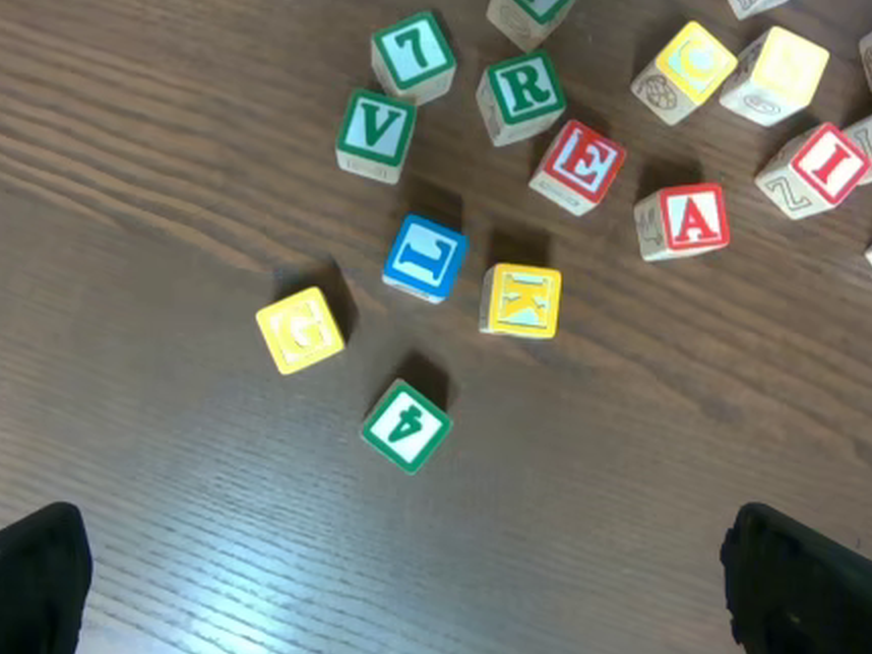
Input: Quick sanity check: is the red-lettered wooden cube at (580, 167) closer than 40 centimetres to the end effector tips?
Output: Yes
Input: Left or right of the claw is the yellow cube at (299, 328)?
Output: Left!
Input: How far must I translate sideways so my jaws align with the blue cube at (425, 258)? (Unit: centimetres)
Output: From here, 1.1 centimetres right.
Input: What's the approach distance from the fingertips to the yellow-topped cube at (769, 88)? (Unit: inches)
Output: The yellow-topped cube at (769, 88) is 9.7 inches ahead.
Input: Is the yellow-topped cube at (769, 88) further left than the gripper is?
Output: No
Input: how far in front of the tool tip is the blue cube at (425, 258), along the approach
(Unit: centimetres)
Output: 20.0 centimetres forward.
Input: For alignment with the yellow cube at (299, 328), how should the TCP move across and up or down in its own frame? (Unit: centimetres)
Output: The gripper should go 4.3 centimetres left and 6.1 centimetres down.
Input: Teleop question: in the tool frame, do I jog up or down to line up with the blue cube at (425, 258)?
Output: To aim directly at the blue cube at (425, 258), the end effector must shift, in its own frame, down.
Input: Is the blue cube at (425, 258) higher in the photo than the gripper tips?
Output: Yes.
